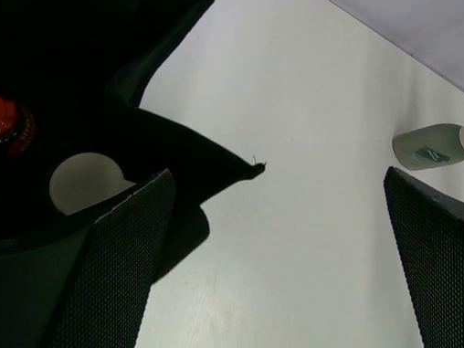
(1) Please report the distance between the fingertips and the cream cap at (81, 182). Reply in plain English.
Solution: The cream cap at (81, 182) lies roughly 17.1cm from the fingertips.
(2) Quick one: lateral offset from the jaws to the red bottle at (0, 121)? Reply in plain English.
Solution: The off-center distance of the red bottle at (0, 121) from the gripper centerline is 18.5cm to the left.
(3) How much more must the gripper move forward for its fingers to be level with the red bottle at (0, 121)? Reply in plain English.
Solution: Along the tool axis, the red bottle at (0, 121) sits beyond the tool tip by 7.4cm.
